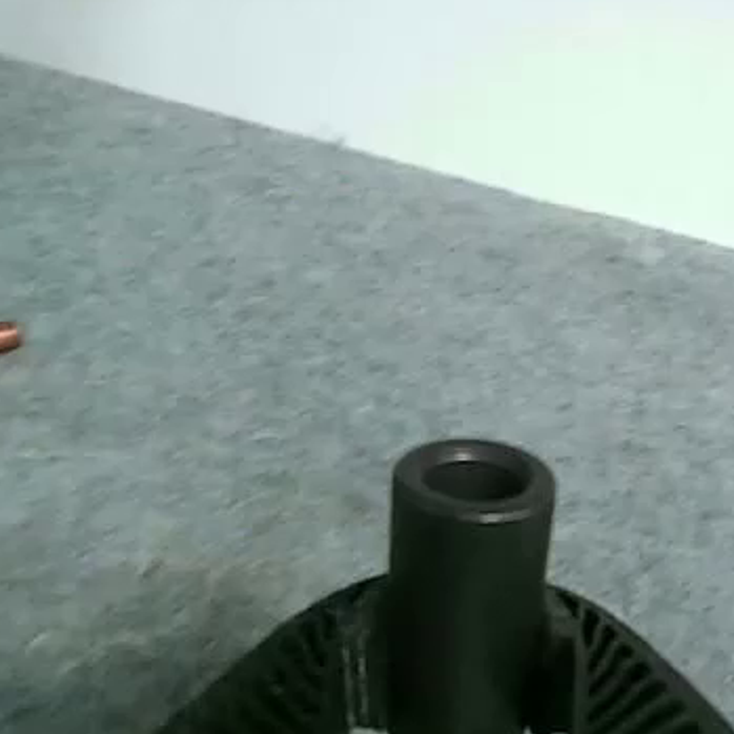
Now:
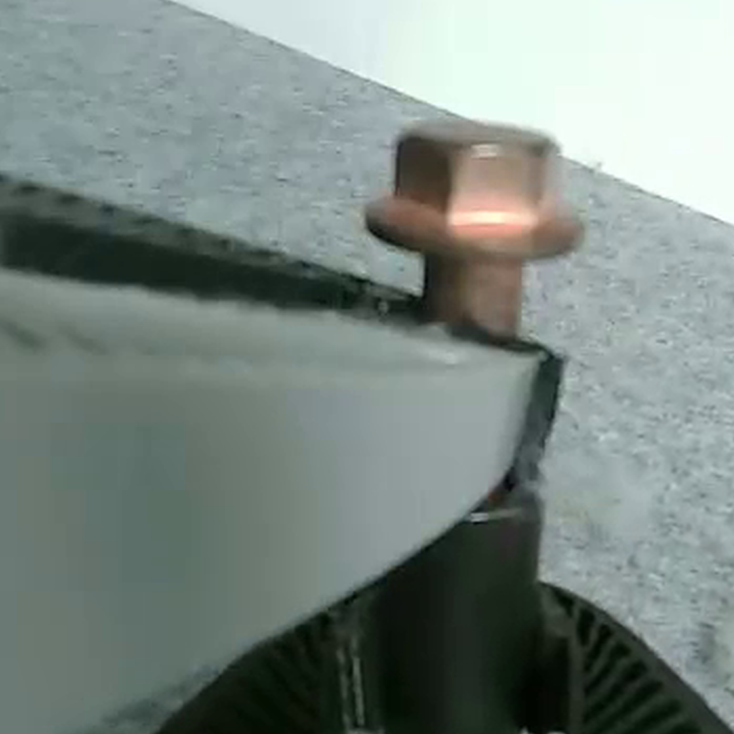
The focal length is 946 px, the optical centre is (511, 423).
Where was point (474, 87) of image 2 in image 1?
[198, 73]
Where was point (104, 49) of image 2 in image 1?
out of view
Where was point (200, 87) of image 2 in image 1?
out of view
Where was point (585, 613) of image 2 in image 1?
on the gripper
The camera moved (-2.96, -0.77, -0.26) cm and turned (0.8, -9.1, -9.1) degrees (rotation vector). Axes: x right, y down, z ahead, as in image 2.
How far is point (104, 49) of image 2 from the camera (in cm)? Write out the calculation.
In image 1: out of view, so can't triangulate
Estimated depth: about 46.9 cm
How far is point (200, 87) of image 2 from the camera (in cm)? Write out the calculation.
In image 1: out of view, so can't triangulate
Estimated depth: about 45.7 cm
